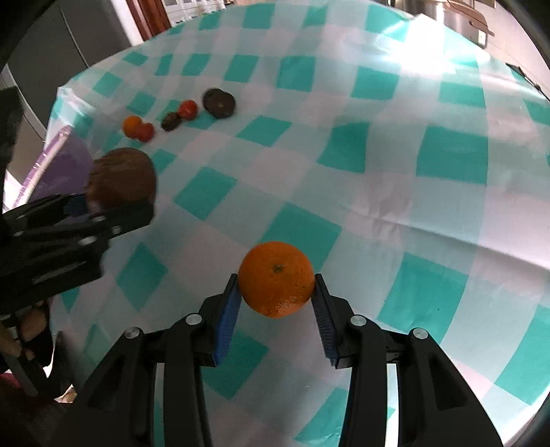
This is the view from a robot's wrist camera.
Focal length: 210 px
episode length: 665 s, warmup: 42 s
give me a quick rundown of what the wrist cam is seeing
A table covered with a teal and white checkered cloth, with a round orange-brown object between two black gripper fingers. A group of small round items in orange, red and dark brown sits toward the far left. A black mechanical arm holding another brown round object comes in from the left edge.

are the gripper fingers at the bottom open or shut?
The two black fingers at the bottom are spread apart.

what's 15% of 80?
It's 12

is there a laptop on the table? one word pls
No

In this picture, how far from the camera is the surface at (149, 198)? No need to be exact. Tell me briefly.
I'd estimate 135 mm.

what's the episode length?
665 s

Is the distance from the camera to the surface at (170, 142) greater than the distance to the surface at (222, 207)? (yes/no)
yes

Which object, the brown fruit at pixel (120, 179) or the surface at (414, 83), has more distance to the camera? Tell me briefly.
That would be the surface at (414, 83).

